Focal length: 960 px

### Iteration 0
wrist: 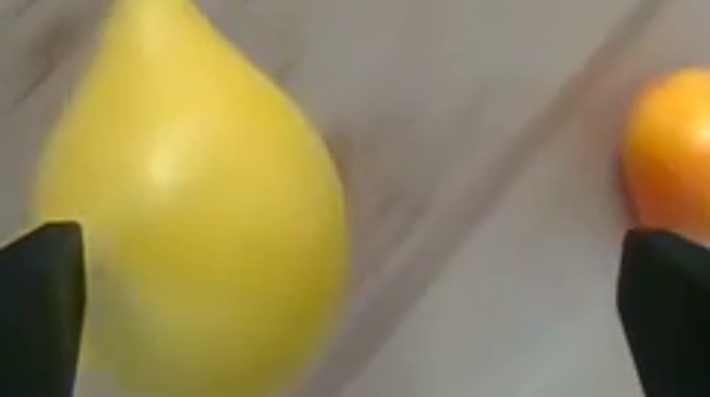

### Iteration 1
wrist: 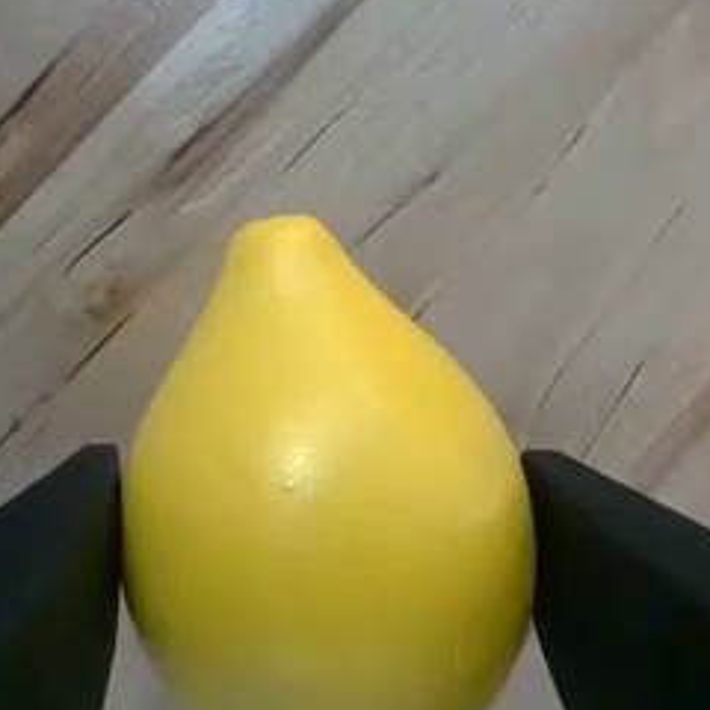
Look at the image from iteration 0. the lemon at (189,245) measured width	4.6 centimeters.
